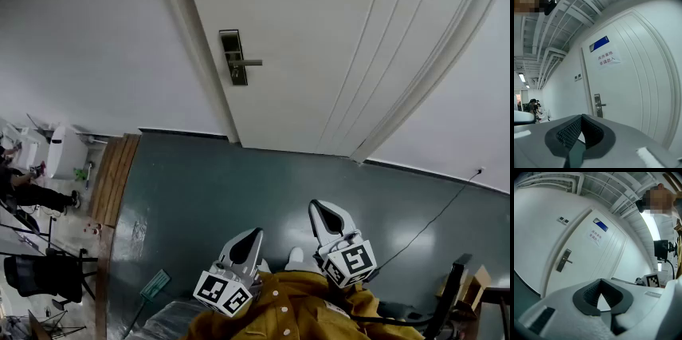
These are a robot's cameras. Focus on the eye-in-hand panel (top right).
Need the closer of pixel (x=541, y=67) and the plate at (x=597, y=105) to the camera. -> the plate at (x=597, y=105)
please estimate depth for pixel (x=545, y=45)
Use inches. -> 37.0 inches
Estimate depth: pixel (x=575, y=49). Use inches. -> 41.0 inches
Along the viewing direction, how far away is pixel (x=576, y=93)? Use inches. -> 41.1 inches
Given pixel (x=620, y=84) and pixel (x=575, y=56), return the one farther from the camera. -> pixel (x=575, y=56)
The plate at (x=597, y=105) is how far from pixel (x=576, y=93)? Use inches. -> 21.6 inches
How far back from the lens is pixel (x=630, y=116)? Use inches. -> 20.0 inches
